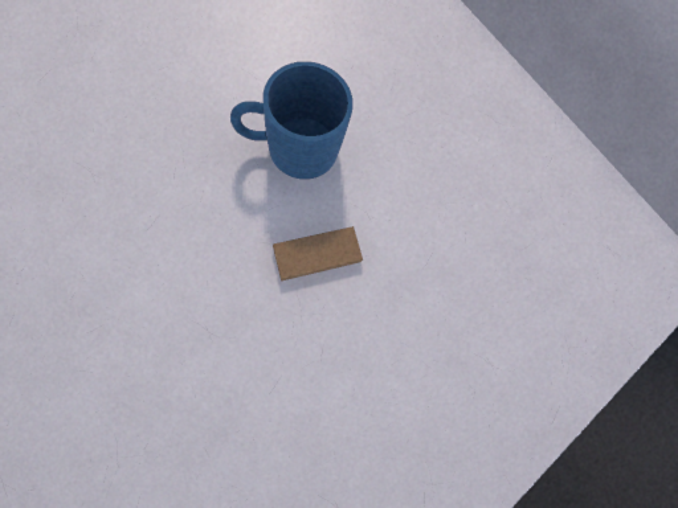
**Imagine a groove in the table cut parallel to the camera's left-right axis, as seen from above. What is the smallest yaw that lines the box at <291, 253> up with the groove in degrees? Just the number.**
15

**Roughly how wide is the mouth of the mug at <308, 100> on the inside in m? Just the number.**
0.070

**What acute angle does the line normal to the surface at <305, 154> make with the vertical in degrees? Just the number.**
89

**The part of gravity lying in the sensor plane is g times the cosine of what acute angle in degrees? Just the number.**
74

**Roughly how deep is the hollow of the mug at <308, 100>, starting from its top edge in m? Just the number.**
0.081

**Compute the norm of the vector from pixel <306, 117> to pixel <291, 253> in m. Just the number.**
0.155

